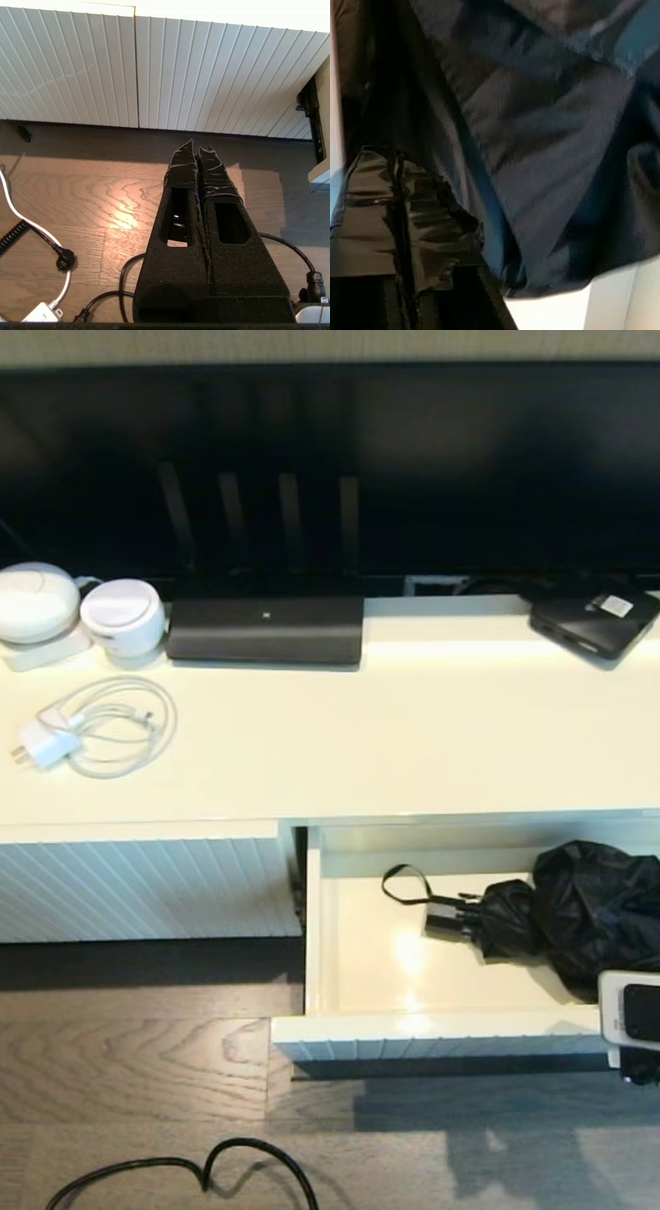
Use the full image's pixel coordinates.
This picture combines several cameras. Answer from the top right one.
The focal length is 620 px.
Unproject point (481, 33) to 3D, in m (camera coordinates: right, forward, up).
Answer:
(-0.004, 0.160, 0.032)

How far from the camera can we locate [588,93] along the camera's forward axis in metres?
0.171

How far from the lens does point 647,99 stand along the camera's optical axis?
178 millimetres

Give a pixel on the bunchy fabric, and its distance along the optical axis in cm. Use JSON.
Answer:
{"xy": [582, 50], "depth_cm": 15.9}

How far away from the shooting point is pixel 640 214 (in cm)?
19.3

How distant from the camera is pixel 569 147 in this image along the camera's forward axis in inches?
6.91

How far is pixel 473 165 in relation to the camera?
0.173m

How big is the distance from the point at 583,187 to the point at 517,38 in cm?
4.9

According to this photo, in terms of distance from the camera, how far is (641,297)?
359 millimetres

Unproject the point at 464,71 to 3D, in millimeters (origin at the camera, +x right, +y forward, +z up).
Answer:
(-8, 161, 23)

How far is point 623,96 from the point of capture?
17.5 centimetres

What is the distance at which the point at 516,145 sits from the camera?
170 millimetres
